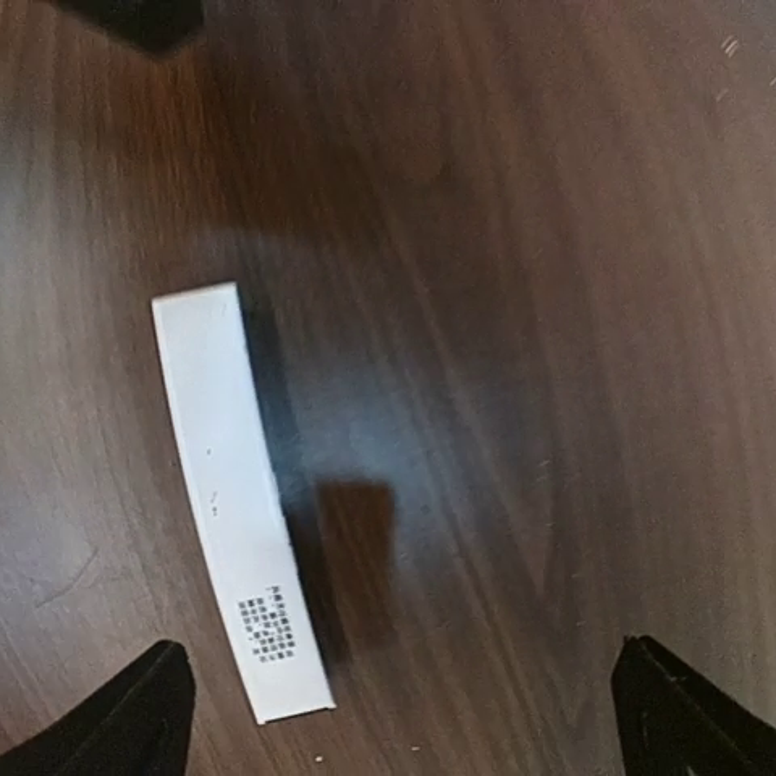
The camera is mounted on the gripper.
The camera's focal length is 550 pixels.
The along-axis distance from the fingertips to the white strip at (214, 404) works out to 89 mm.
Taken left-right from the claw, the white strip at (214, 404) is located 60 mm to the left.
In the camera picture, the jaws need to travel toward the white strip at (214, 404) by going up.
